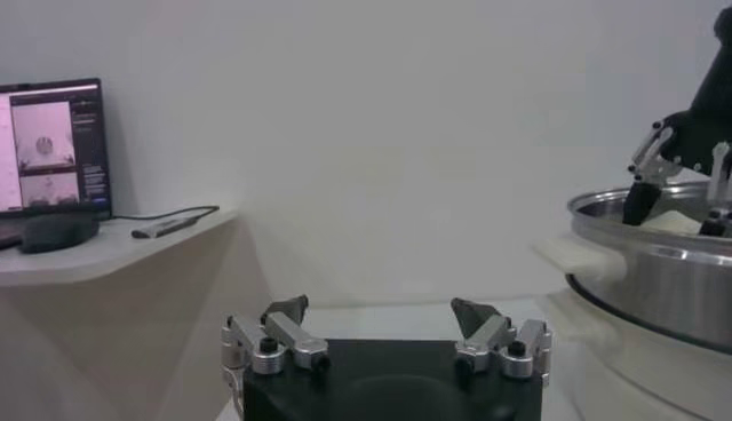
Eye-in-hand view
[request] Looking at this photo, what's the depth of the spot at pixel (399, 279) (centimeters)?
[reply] 69.5
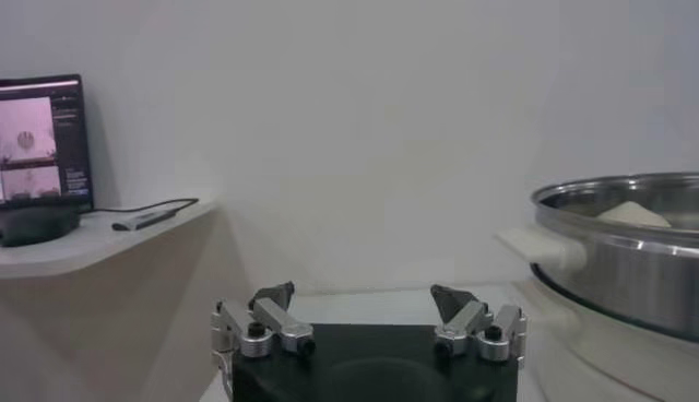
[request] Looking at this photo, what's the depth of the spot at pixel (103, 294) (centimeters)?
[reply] 75.5
